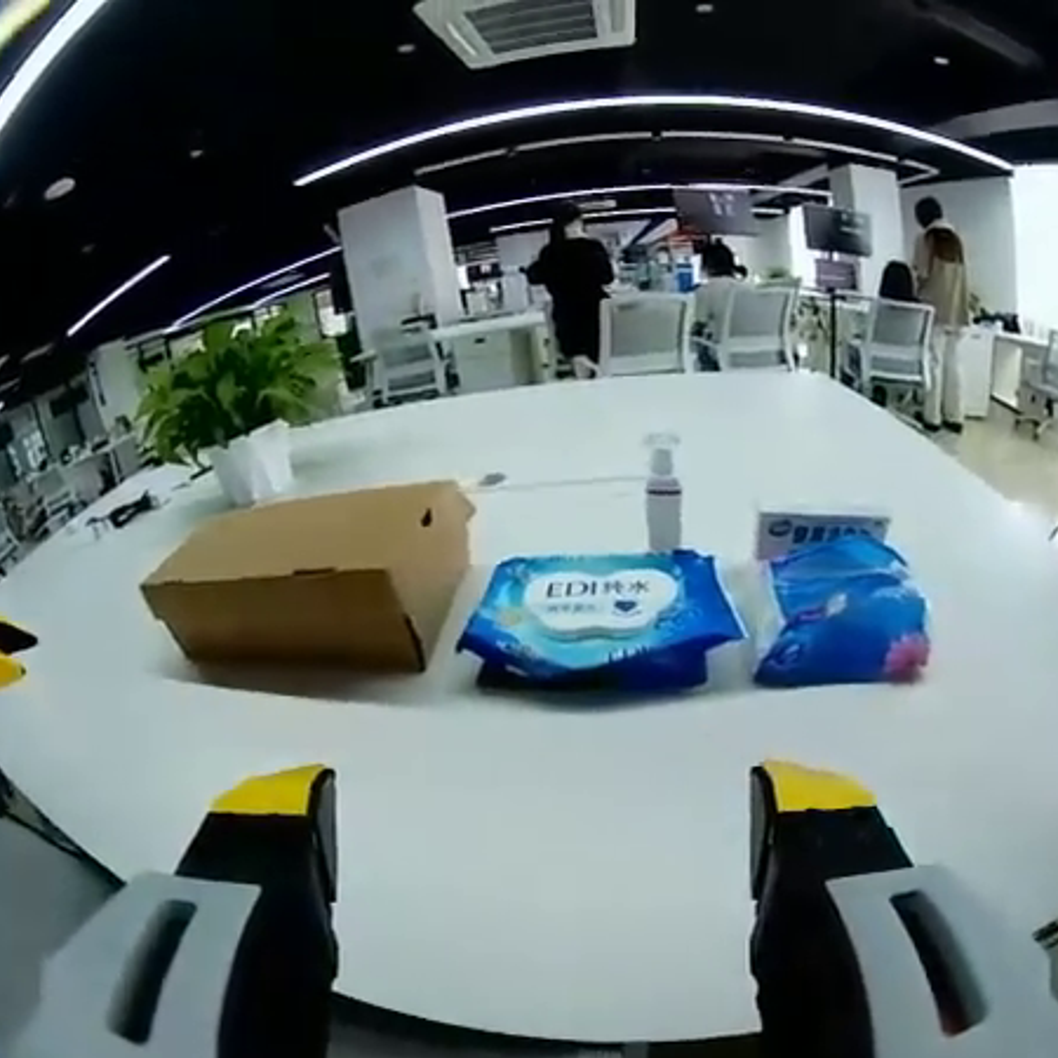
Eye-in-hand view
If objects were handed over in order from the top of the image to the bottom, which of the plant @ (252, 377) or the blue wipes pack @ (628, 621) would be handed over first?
the plant
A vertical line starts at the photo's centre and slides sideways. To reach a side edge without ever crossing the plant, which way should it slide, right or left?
right
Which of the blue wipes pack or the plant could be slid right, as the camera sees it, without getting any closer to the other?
the blue wipes pack
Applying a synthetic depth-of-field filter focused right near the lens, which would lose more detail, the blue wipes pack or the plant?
the plant
